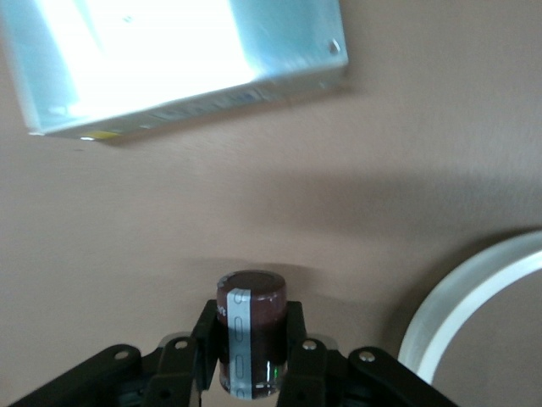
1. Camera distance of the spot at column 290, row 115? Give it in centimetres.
16.2
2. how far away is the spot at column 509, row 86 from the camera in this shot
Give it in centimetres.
15.2
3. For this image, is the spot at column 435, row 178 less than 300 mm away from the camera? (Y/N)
Y.
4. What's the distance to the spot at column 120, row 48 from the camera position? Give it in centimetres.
12.7
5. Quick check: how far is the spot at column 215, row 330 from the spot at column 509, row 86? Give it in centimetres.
17.4
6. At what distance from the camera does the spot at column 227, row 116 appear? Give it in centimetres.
16.5
